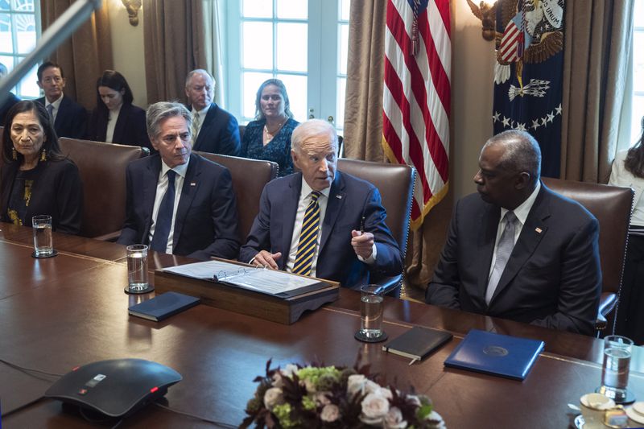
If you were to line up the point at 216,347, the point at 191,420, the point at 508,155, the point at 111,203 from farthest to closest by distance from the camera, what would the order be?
the point at 111,203
the point at 508,155
the point at 216,347
the point at 191,420

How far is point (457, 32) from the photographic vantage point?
14.0 feet

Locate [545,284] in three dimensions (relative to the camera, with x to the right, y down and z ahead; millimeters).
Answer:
(737, 231, 2303)

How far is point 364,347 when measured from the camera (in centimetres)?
180

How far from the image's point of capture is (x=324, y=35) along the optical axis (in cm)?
497

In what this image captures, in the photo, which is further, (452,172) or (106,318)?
(452,172)

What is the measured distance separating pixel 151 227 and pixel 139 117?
2.30 meters

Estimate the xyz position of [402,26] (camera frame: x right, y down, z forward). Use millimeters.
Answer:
(487, -1133, 4199)

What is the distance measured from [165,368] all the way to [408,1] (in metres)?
3.14

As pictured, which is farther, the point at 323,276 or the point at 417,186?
the point at 417,186

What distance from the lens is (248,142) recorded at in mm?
4504

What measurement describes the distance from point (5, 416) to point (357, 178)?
1732 mm

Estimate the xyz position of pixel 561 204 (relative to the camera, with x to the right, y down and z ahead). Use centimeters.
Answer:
(80, -4, 234)

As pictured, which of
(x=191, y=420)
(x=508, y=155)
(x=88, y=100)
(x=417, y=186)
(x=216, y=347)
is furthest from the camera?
(x=88, y=100)

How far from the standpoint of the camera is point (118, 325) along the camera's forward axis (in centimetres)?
197

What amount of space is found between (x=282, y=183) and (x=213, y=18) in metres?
2.74

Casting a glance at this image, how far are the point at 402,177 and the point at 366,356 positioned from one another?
128cm

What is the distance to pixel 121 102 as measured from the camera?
5395 millimetres

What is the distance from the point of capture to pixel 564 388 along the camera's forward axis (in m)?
1.58

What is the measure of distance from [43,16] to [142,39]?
1.06 m

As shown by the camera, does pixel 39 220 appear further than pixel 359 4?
No

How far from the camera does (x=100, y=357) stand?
5.75ft

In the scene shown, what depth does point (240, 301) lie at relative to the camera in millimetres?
2057
